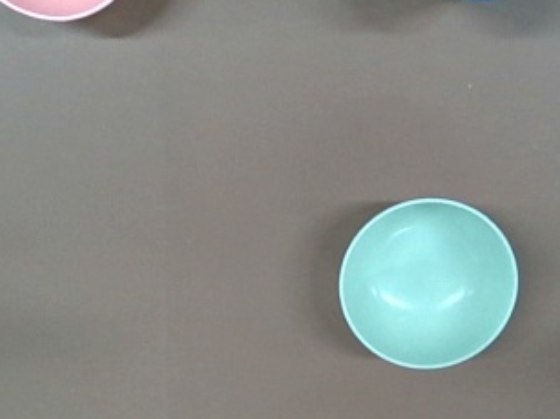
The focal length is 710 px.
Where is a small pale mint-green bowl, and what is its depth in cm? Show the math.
Position in the image: (429, 281)
Endpoints: (340, 284), (518, 284)
Apparent size = 518 − 340 = 178 px
True size ≈ 13.8 cm
Distance from the camera = focal length × true size / apparent size = 710 × 13.8 / 178 = 55.0 cm
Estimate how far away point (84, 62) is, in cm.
55.3
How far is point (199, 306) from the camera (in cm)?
60.1
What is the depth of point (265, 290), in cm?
59.7
